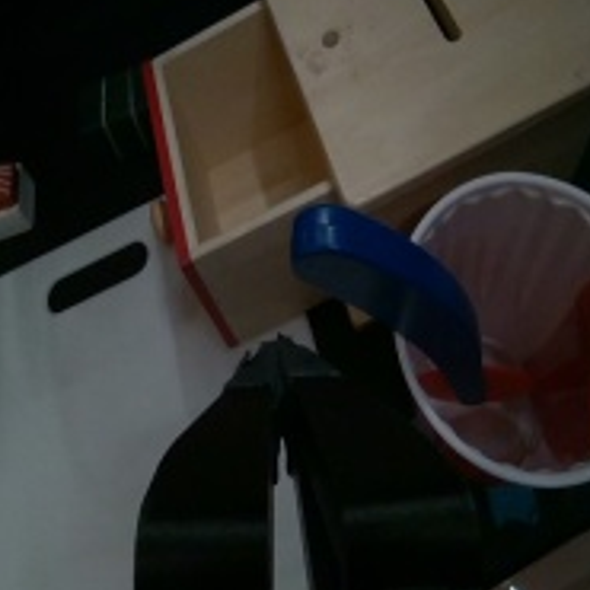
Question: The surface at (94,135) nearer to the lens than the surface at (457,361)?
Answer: no

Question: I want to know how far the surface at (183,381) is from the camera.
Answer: about 343 millimetres

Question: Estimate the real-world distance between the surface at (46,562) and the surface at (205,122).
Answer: about 254 millimetres

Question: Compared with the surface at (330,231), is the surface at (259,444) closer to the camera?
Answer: yes

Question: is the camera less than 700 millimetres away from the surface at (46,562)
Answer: yes

